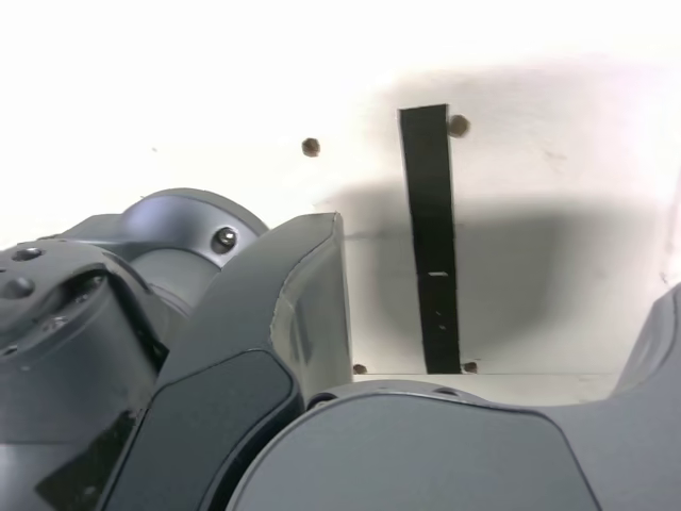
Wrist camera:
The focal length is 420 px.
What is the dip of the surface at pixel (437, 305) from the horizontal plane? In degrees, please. roughly 0°
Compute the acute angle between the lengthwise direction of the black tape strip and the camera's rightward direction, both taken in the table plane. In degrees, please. roughly 80°
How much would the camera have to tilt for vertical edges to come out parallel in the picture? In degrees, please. roughly 59°
